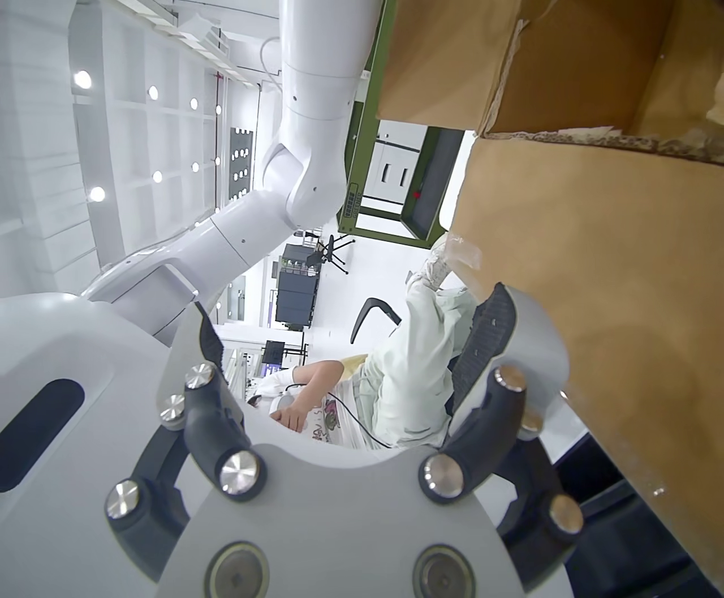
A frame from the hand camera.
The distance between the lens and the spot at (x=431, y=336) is 23.2 inches.
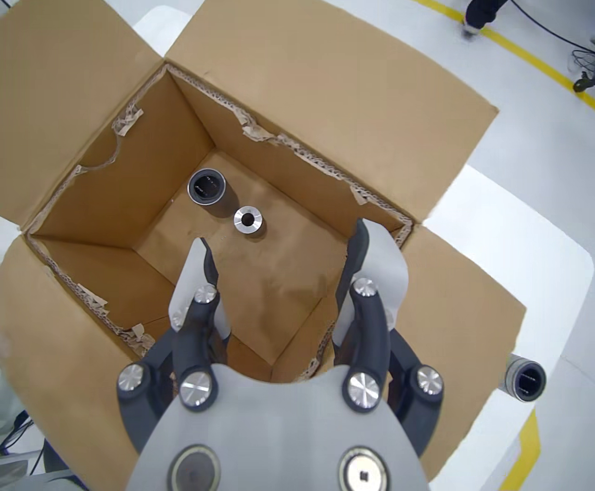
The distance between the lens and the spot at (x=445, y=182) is 7.0 inches.
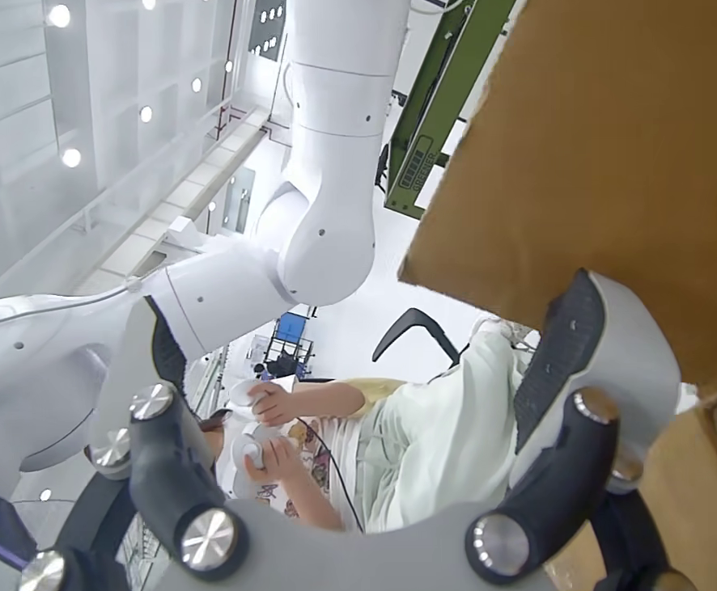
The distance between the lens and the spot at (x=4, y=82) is 143.6 inches.
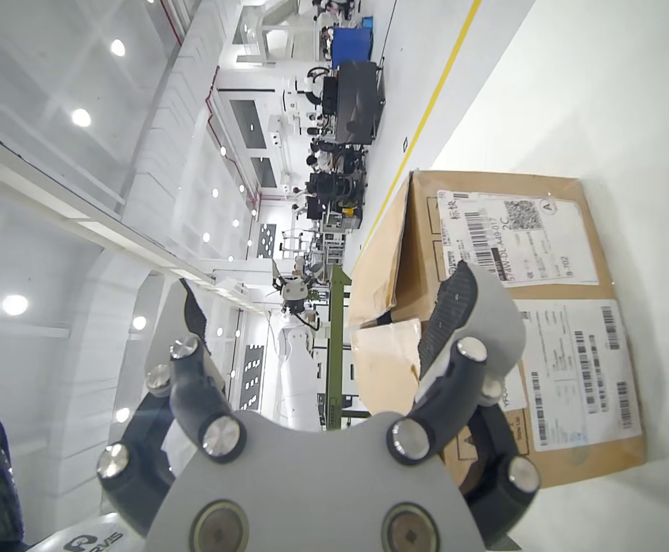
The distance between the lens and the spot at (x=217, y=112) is 240.9 inches.
